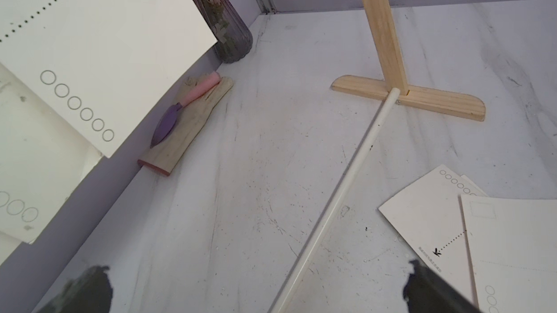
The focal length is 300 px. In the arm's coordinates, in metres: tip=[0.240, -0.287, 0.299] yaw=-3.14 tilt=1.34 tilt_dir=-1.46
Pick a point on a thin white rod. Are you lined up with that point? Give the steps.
Thin white rod: at (286, 294)
Where the gripper would land if lowered vertically: below the picture
Gap right in the picture ≈ -0.085 m
Gap up in the picture ≈ 0.088 m
Picture right, in the arm's axes = (cos(yaw), sin(yaw)) = (cos(-3.14), sin(-3.14)) = (-1.000, -0.002)
Picture up, in the arm's axes = (-sin(yaw), cos(yaw)) = (0.002, -1.000)
Move = gap right · picture right + gap up · picture up = -0.085 · (-1.000, -0.002) + 0.088 · (0.002, -1.000) = (0.085, -0.088) m
Goal = tip + move = (0.240, -0.287) + (0.085, -0.088) = (0.325, -0.375) m
Distance to move = √(0.085² + (-0.088)²) = 0.122 m
Lined up (within 0.02 m)? 0.122 ≥ 0.02, so no
